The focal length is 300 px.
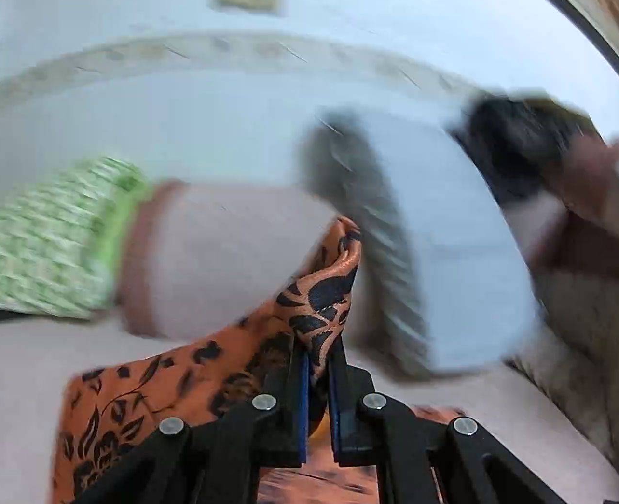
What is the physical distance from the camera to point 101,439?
0.394 ft

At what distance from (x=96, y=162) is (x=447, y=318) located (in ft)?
2.58

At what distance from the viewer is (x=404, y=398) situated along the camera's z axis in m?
0.41

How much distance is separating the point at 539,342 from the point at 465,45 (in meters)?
0.79

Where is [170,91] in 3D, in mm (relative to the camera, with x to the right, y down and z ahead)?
(-345, -402, 604)

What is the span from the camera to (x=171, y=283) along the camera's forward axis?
478 mm

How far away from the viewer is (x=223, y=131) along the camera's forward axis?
67.2cm

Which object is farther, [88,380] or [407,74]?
[407,74]

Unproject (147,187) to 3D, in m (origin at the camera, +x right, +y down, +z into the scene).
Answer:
(-0.367, -0.151, 0.597)

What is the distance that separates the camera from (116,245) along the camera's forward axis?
480 millimetres

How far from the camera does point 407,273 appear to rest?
1.400ft

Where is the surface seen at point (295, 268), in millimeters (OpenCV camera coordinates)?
(-25, 28, 516)

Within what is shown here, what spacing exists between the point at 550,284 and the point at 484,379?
1.033 feet

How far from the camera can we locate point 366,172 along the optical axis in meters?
0.50

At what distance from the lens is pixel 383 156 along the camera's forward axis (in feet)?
1.69

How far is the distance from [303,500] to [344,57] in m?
0.86

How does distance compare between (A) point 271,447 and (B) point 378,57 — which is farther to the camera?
(B) point 378,57

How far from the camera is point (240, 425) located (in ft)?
0.22

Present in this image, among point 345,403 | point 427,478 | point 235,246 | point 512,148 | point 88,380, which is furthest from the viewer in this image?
point 512,148

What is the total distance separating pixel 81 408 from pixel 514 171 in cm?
89.6

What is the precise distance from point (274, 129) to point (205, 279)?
411 millimetres

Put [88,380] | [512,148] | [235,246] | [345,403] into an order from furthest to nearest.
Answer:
1. [512,148]
2. [235,246]
3. [88,380]
4. [345,403]

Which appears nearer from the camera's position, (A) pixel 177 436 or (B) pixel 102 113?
(A) pixel 177 436
